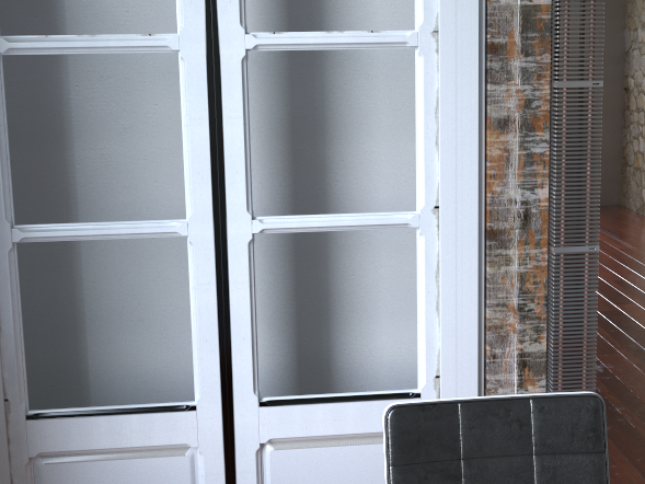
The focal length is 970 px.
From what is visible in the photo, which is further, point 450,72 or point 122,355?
point 122,355

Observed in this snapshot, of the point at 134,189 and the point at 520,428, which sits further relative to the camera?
the point at 134,189

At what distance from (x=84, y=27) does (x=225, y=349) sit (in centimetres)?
92

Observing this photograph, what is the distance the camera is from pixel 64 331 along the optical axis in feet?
8.84

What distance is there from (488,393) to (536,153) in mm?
609

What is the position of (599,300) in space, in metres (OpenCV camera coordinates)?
(1.69, 0.36, 5.87)

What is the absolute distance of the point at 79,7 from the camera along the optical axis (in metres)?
2.52

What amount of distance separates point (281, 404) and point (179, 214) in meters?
0.61

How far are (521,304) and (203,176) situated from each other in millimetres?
835

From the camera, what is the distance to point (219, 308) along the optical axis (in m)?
2.34

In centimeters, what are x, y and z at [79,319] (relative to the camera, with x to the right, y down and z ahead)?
(-66, 21, 269)

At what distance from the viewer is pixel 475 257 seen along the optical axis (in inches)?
92.2

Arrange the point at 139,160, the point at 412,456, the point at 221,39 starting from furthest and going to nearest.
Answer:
the point at 139,160 > the point at 221,39 > the point at 412,456

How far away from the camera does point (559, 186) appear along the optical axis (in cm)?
230

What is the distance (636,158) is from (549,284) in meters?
6.77

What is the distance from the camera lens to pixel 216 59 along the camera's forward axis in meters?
2.22

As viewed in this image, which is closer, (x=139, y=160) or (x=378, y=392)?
(x=378, y=392)

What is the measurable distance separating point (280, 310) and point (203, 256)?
47 cm

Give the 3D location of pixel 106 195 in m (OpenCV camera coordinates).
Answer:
(-0.58, -0.13, 2.62)

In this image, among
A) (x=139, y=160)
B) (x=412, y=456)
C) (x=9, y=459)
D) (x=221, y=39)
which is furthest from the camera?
(x=139, y=160)

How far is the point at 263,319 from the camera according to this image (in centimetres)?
272

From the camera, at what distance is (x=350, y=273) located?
2.71 metres

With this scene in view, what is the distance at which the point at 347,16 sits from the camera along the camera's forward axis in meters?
2.57
